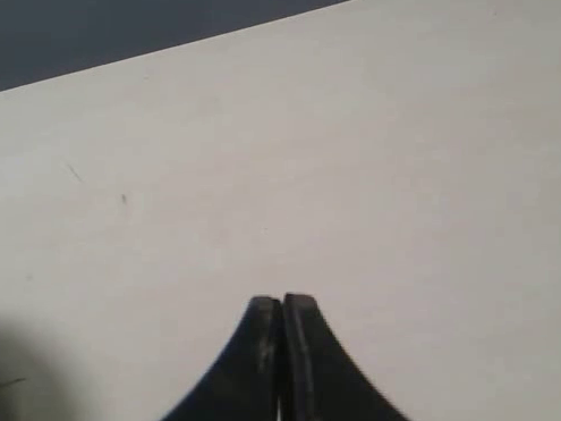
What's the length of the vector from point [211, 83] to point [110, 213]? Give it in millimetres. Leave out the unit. 148
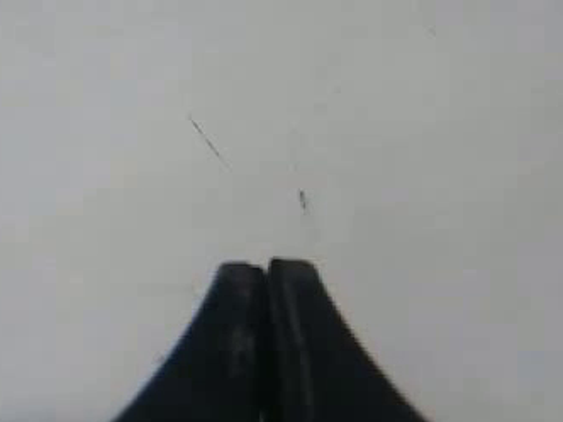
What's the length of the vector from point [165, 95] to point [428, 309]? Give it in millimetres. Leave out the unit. 151
